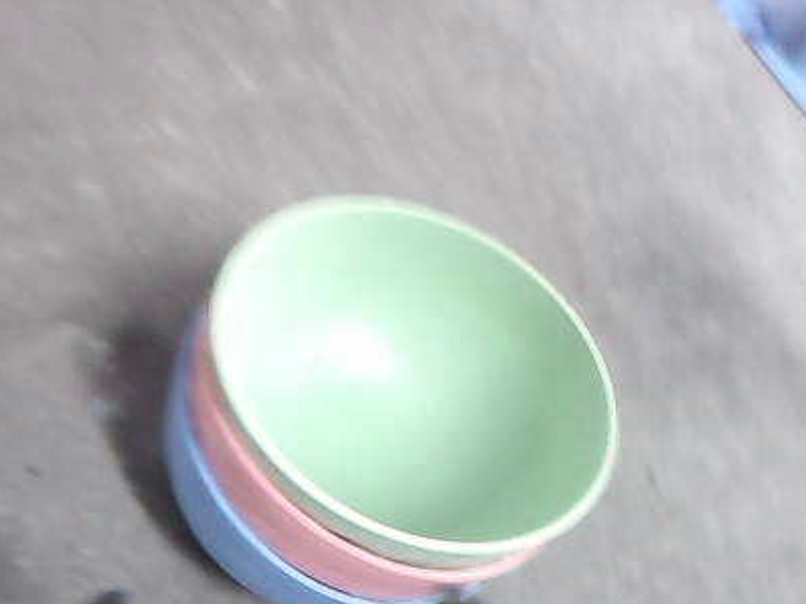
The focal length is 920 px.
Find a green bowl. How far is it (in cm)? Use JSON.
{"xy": [416, 386], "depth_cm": 41.2}
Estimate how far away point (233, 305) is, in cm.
31.9
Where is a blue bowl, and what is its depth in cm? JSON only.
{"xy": [227, 538], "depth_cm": 31.9}
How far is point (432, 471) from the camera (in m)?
0.392
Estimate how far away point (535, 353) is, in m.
0.370
